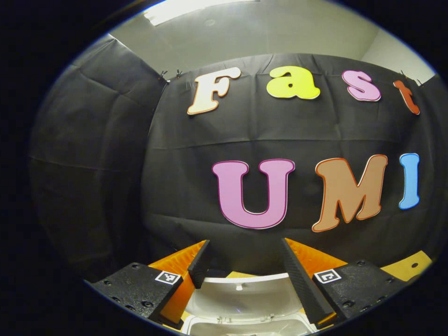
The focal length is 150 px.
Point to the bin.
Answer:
[243, 299]

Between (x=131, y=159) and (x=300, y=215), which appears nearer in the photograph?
(x=300, y=215)

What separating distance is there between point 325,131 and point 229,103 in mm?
416

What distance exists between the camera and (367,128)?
1.113 feet

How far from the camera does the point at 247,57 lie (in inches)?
22.94

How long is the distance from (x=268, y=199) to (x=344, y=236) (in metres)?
0.370

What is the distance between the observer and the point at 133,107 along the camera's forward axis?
54.7cm

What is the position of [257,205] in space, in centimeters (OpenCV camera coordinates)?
(12.4, 15.9, 52.5)

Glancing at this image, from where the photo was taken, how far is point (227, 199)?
0.566 metres

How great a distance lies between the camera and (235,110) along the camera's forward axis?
1.895 ft

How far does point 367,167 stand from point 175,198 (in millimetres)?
799

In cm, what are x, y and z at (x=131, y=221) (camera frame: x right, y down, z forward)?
(-46.0, 28.6, 56.7)

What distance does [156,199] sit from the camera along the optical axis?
662 mm

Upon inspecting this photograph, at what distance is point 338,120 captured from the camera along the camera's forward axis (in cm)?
40.4

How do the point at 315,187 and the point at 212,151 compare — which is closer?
the point at 315,187

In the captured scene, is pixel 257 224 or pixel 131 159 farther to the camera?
pixel 131 159

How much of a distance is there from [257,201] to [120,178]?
1.924 feet

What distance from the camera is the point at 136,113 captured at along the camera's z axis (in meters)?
0.575
